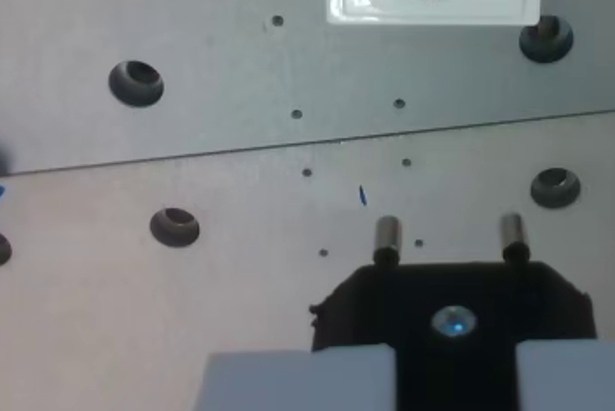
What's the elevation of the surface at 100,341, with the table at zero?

0 mm

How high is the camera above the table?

316 mm

